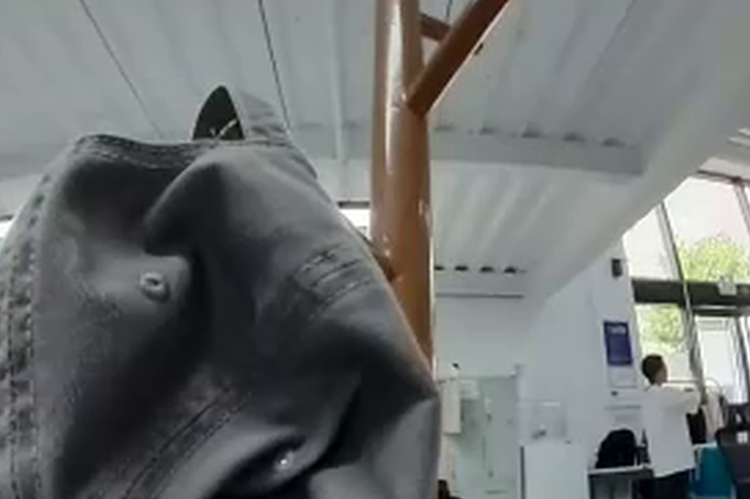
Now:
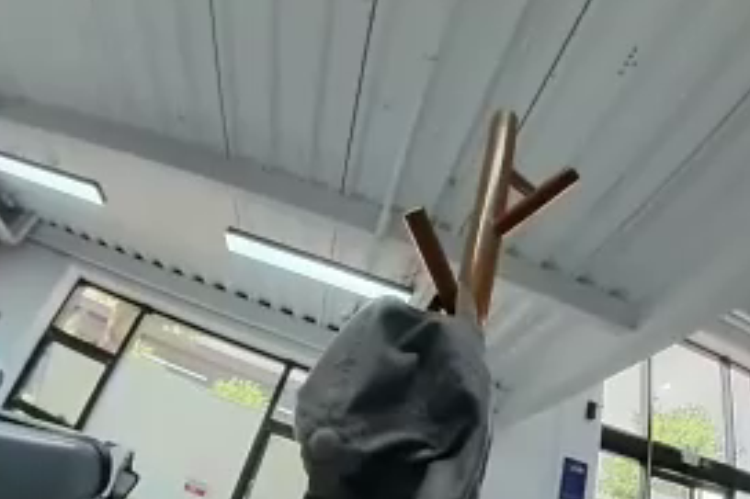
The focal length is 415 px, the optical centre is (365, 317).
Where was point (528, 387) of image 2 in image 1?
[546, 262]
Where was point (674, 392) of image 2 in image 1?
[694, 226]
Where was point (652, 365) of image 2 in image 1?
[667, 206]
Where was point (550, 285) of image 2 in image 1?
[539, 153]
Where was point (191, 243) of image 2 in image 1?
hidden
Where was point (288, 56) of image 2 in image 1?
[175, 7]
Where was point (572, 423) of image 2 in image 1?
[601, 285]
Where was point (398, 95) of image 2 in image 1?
[307, 3]
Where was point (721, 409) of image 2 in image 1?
[745, 231]
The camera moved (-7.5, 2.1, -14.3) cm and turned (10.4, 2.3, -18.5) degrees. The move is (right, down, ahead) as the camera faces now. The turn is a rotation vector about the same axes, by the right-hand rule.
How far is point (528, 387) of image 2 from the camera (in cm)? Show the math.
Same point in image 1: (546, 262)
Lens distortion: too large to triangulate
Estimated depth ≈ 360.2 cm
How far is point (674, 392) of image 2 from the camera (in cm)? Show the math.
Same point in image 1: (694, 226)
Lens distortion: too large to triangulate
Estimated depth ≈ 470.3 cm
